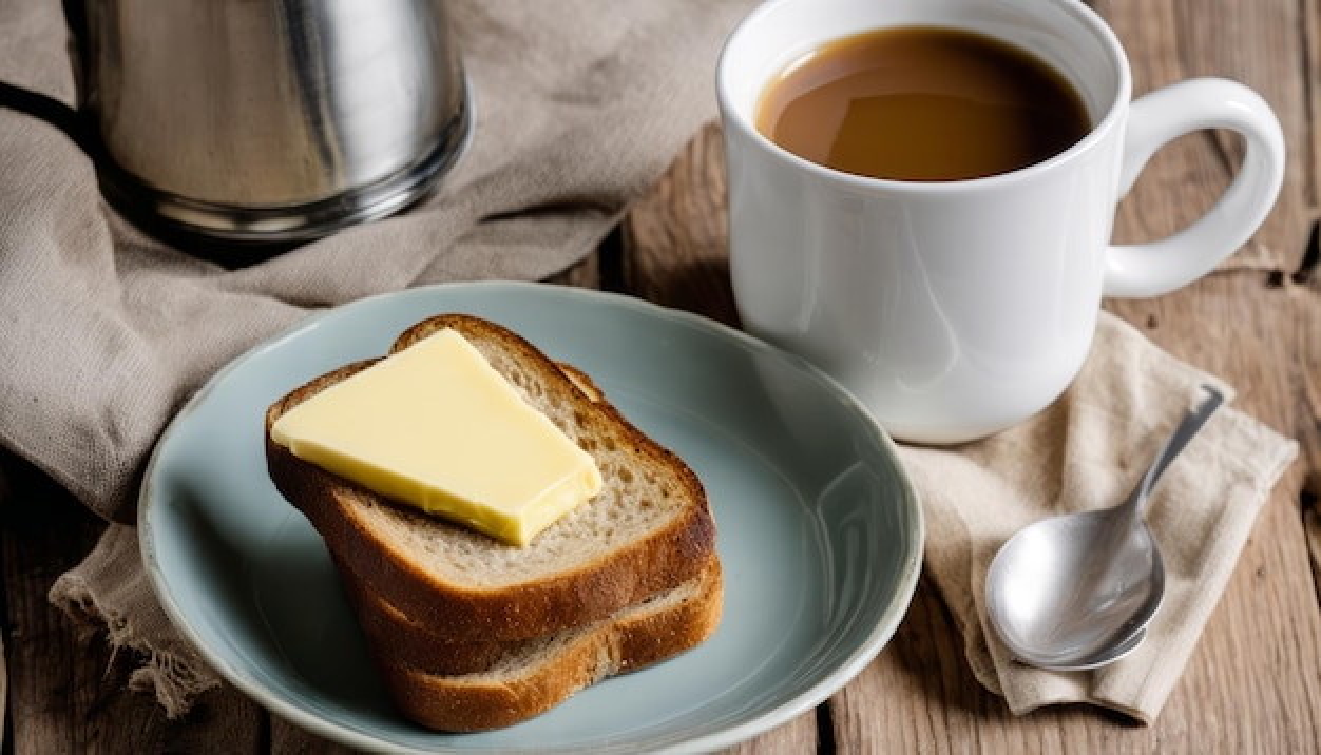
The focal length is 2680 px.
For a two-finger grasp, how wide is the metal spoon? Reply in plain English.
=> About 39 mm.
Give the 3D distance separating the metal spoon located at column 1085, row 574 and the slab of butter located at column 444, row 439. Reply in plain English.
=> approx 169 mm
